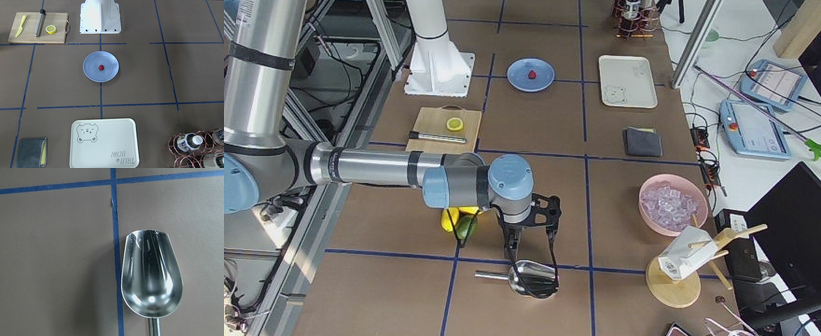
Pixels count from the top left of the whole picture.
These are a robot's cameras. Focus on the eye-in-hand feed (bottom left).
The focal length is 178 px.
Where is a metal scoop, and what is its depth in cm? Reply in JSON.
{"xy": [151, 281], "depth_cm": 29.8}
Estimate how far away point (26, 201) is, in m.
0.338
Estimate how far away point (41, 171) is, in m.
0.335
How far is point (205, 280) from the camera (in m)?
0.316
